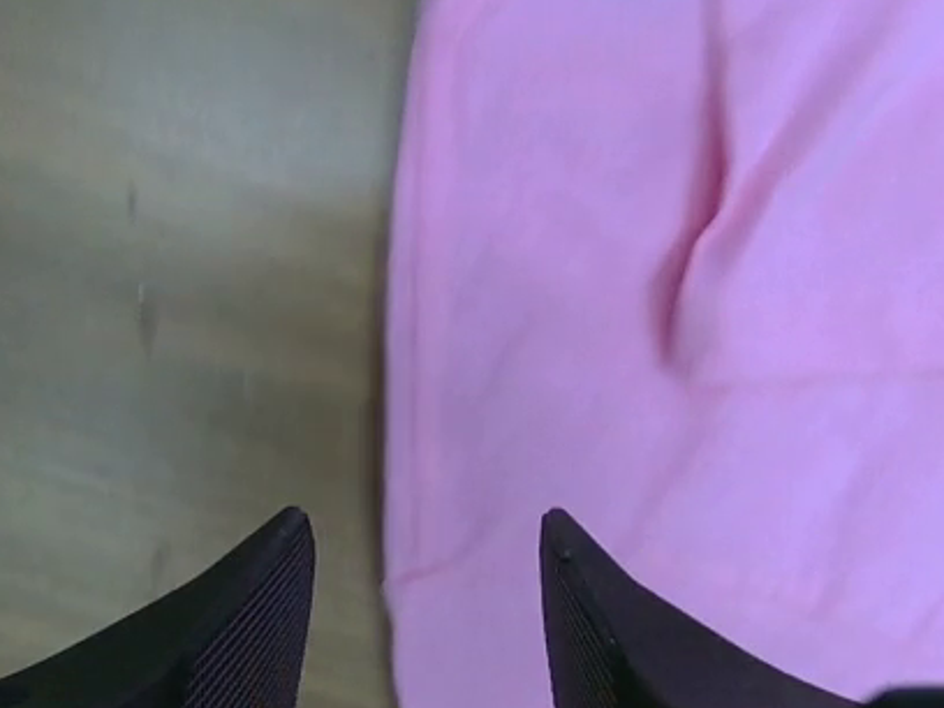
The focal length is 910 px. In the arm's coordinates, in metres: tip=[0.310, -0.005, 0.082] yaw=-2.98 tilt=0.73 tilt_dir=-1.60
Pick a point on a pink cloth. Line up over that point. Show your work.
Pink cloth: at (794, 232)
Spot straight below the gripper: (385, 450)
Gap right in the picture ~ 0.099 m
Gap up in the picture ~ 0.051 m
Picture right, in the arm's axes = (cos(yaw), sin(yaw)) = (cos(-2.98), sin(-2.98)) = (-0.987, -0.161)
Picture up, in the arm's axes = (-sin(yaw), cos(yaw)) = (0.161, -0.987)
Move = gap right * picture right + gap up * picture up = 0.099 * (-0.987, -0.161) + 0.051 * (0.161, -0.987) = (-0.090, -0.066) m
Target = tip + move = (0.310, -0.005) + (-0.090, -0.066) = (0.220, -0.071) m
Distance to move = sqrt((-0.090)**2 + (-0.066)**2) = 0.112 m
Lined up before moving (within 0.02 m)? 0.112 >= 0.02, so no
